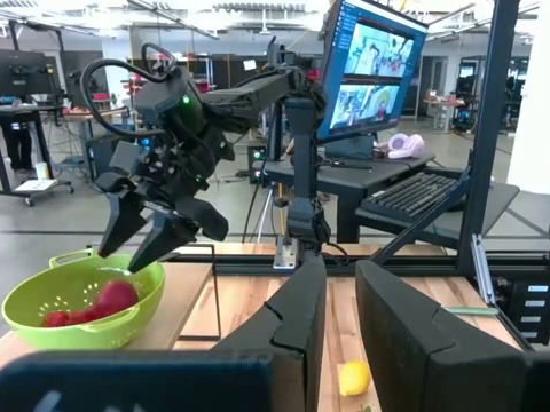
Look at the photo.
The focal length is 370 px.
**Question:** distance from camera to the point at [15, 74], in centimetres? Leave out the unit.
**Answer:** 330.4

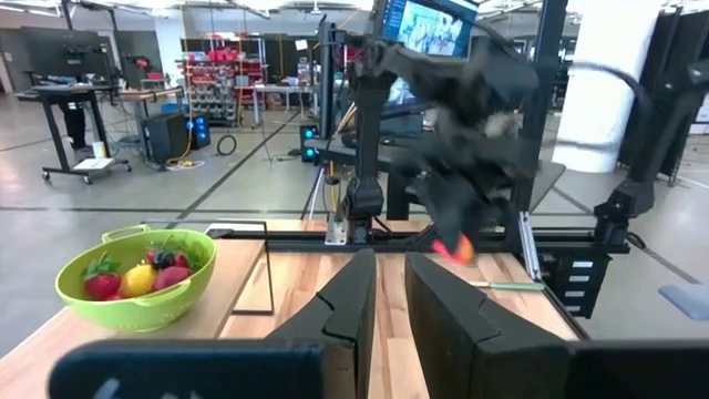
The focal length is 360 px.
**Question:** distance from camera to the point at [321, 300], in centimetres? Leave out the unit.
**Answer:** 7.3

